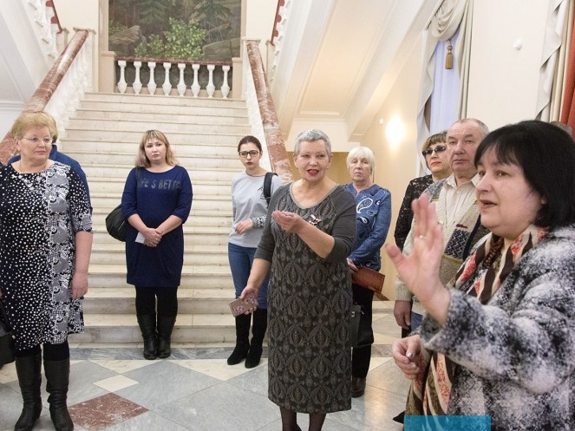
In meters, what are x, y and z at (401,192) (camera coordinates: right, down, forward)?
(1.41, -0.28, 6.20)

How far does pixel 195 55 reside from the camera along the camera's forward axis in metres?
10.0

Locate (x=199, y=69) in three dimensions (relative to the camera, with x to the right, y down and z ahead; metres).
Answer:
(-1.78, -2.95, 10.06)

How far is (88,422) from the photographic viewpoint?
2.78 metres

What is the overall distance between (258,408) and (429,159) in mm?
1809

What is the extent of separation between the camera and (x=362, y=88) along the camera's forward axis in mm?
6949

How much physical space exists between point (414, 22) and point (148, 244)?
3933 millimetres

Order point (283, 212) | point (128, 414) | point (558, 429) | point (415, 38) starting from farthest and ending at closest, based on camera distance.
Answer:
point (415, 38) → point (128, 414) → point (283, 212) → point (558, 429)

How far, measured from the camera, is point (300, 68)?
21.4 feet

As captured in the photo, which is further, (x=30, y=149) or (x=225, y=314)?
(x=225, y=314)

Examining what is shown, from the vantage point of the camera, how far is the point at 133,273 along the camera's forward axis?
12.0 feet

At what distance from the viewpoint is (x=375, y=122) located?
280 inches

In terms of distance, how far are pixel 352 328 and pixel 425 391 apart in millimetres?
928

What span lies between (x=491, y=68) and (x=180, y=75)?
21.8 feet

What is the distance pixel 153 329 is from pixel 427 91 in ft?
12.1

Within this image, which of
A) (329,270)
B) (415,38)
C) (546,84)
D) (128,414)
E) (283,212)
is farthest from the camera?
(415,38)

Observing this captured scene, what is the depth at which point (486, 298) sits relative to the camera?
121 centimetres

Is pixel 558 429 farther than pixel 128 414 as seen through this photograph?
No

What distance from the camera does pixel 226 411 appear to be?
9.79ft

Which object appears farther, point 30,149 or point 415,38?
point 415,38

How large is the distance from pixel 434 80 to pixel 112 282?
3.87 m

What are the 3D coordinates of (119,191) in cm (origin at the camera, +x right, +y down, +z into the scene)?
(-196, -28, 577)

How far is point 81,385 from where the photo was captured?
326cm
